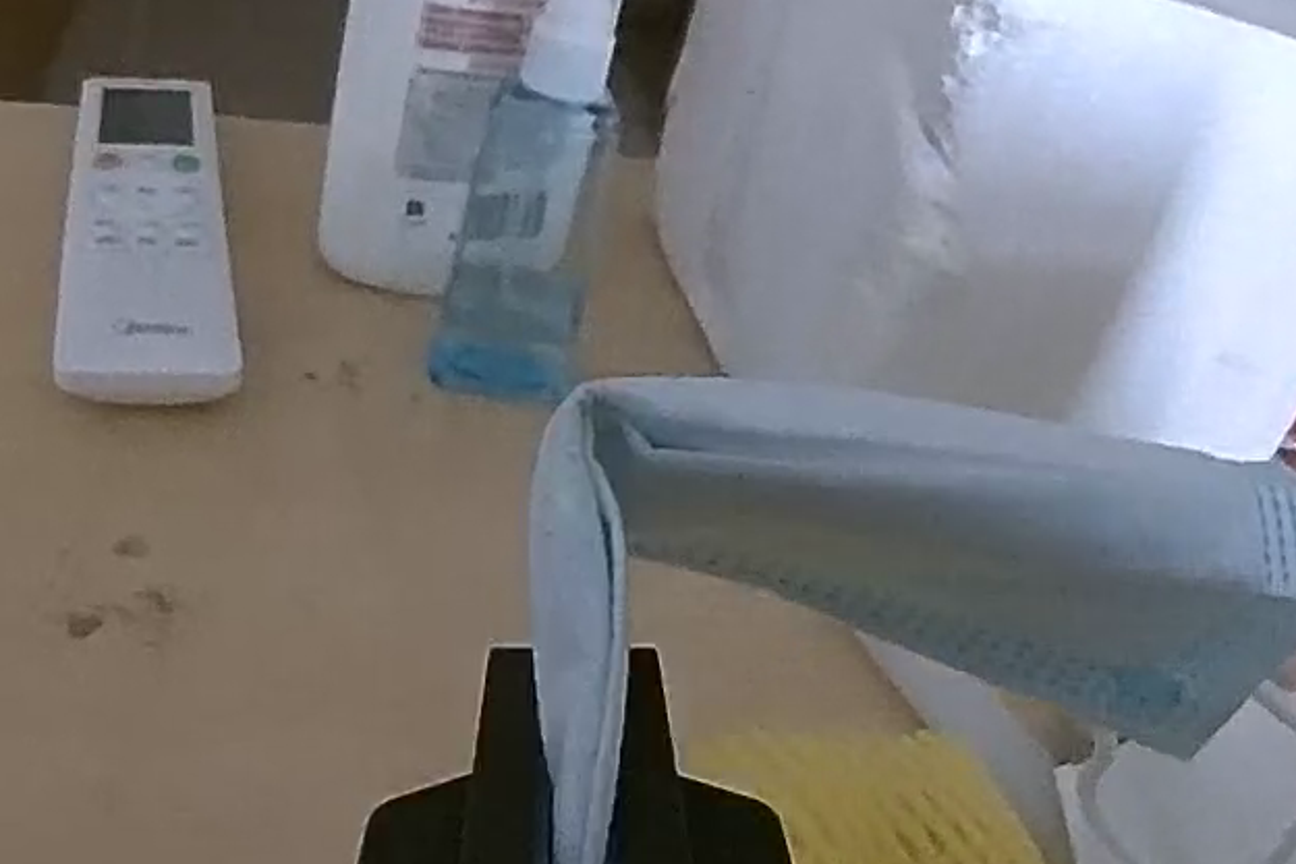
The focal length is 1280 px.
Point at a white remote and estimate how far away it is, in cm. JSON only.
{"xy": [146, 266], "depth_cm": 34.1}
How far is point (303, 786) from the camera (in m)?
0.235
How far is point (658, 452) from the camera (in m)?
0.109
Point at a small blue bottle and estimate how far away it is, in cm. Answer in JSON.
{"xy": [504, 340], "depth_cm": 35.0}
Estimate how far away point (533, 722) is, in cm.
10.1
